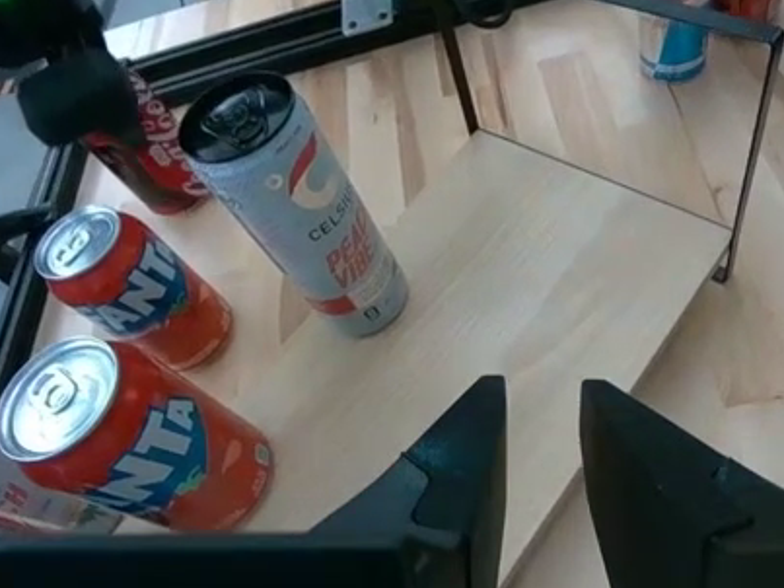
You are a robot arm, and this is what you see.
Tell me the along-axis distance from the gripper's tips to the blue-tab can at (668, 53).
=> 0.422 m
Does the robot need to move its hand up or down, as its camera sees things, to point at the red can at (115, 433)?
=> down
What's the left-right separation from the fingertips to the blue-tab can at (668, 53)?
=> 0.129 m right
If I want the fingers aimed exactly at the tall can at (261, 158), how do I shift them without going forward?
=> 0.104 m left, 0.019 m up
Which way is the red can at (115, 433), left or right of the gripper jaws?
=> left
What is the depth gap between the gripper fingertips and the tall can at (261, 158), along the approach direction only?
=> 0.169 m
Report the distance the red can at (115, 433) lies ahead of the fingertips along the gripper's heading.
=> 0.118 m
